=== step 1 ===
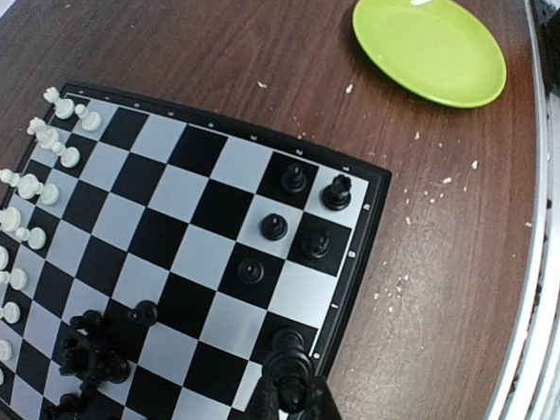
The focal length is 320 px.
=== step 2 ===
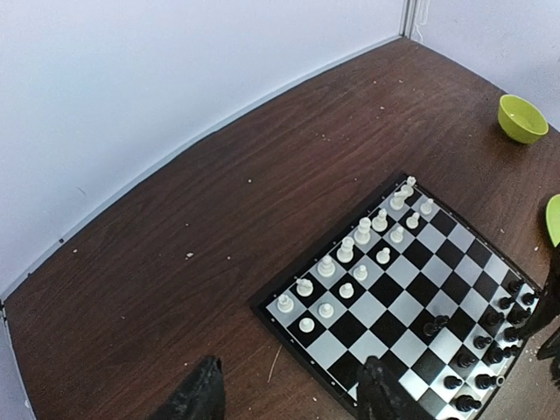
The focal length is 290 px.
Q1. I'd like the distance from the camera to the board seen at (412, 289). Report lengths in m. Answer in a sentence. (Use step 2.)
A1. The camera sees the board seen at (412, 289) at a depth of 0.314 m.

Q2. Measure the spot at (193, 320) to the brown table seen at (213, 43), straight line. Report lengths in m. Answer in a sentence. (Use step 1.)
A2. A string stretched from the spot at (193, 320) to the brown table seen at (213, 43) would measure 0.224 m.

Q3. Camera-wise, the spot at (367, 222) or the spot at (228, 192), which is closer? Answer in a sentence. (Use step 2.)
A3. Between the spot at (367, 222) and the spot at (228, 192), the one closer to the camera is the spot at (367, 222).

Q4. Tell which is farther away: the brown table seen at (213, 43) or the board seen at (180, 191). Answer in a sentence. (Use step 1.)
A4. As for the brown table seen at (213, 43) and the board seen at (180, 191), the farther away is the brown table.

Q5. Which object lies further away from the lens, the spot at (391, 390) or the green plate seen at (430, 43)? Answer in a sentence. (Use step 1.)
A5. Of the spot at (391, 390) and the green plate seen at (430, 43), the one farther from the camera is the green plate seen at (430, 43).

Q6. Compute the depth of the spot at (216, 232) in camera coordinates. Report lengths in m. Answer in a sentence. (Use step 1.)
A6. Looking through the camera, the spot at (216, 232) is about 0.191 m away.

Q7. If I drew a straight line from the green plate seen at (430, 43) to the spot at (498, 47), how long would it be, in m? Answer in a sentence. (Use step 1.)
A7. In the real scene, the green plate seen at (430, 43) and the spot at (498, 47) are separated by 0.075 m, point to point.

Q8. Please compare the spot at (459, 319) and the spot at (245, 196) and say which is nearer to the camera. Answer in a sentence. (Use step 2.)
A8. From the camera's viewpoint, the closer of the spot at (459, 319) and the spot at (245, 196) is the spot at (459, 319).

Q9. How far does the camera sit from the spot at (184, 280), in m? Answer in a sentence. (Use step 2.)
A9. The distance from the camera to the spot at (184, 280) is 0.358 m.

